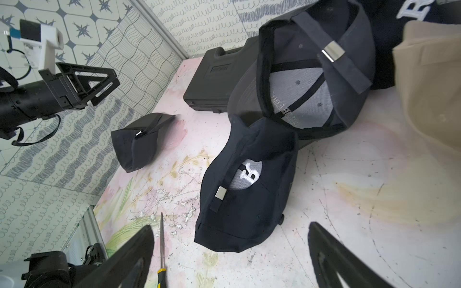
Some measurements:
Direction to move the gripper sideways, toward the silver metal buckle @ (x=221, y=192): left.
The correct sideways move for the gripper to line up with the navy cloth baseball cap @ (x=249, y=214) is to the right.
